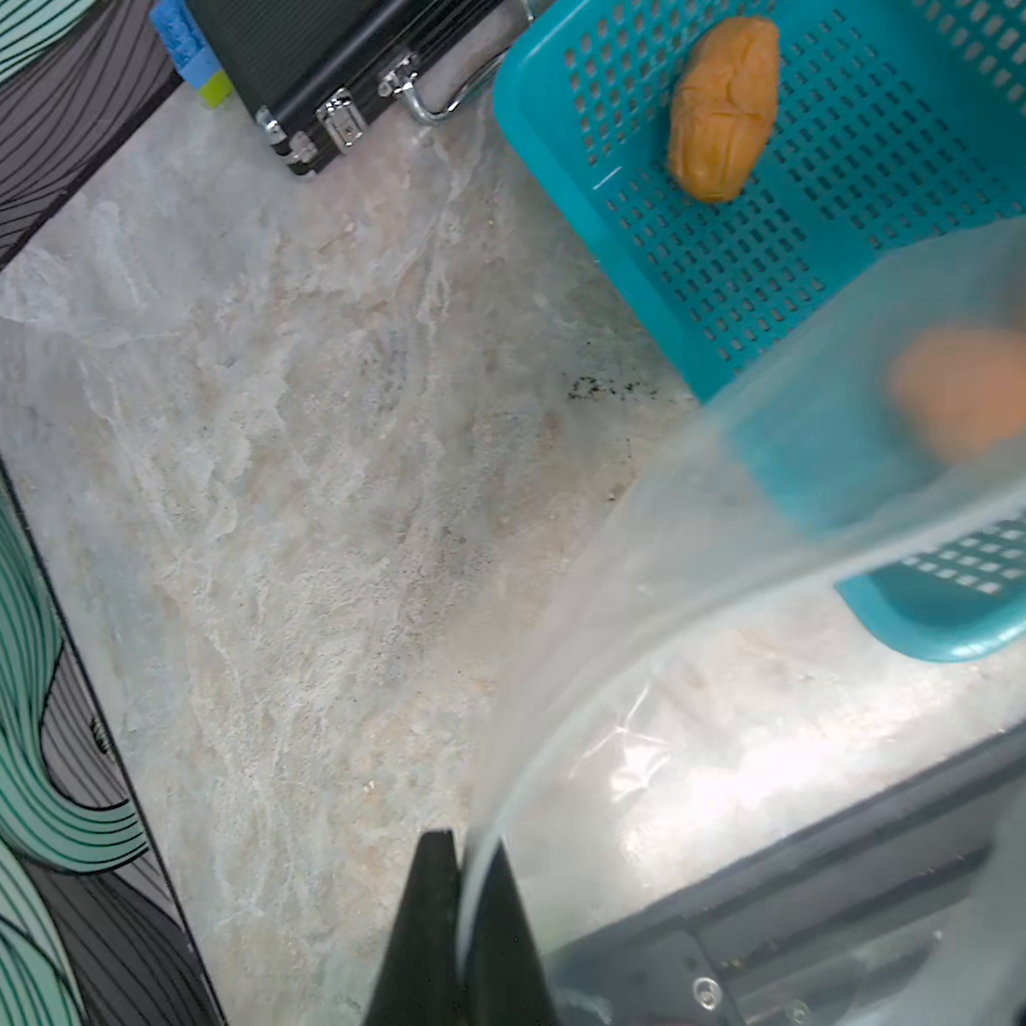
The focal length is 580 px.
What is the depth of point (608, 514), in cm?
38.4
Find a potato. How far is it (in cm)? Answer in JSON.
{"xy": [722, 115], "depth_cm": 32.7}
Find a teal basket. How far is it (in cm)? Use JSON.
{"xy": [962, 112], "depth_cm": 33.5}
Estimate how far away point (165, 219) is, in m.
0.500
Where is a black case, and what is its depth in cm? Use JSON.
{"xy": [306, 55], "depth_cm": 38.8}
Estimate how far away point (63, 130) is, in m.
0.518
